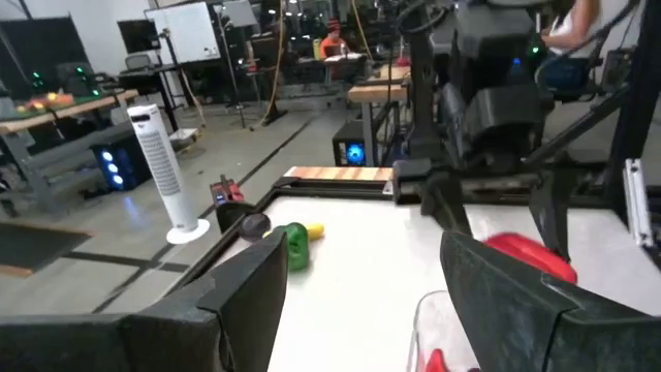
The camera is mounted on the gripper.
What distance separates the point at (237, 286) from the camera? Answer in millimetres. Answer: Close to 68 mm.
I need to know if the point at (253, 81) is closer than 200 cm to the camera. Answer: No
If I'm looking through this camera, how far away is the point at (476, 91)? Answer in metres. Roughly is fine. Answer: 0.29 m.
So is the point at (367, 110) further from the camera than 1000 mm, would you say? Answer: Yes
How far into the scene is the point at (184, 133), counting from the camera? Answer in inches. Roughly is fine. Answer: 168 in or so.
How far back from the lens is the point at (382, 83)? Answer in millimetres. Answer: Maybe 2148 mm.
